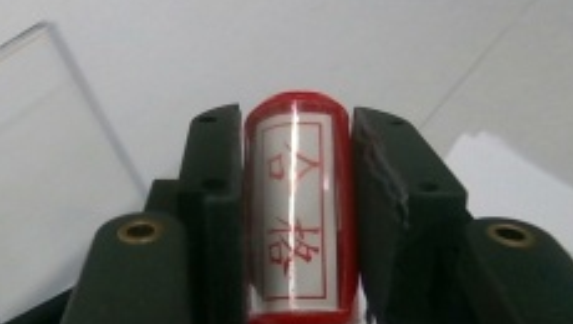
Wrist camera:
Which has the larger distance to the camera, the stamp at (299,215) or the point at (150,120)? The point at (150,120) is farther.
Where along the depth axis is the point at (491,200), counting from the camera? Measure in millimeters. Looks like 239 millimeters.
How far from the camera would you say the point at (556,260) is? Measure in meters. Around 0.074 meters.
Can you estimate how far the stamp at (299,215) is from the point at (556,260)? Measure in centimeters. I'd say 4.4 centimeters.
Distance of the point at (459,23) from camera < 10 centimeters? no
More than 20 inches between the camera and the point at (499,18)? no
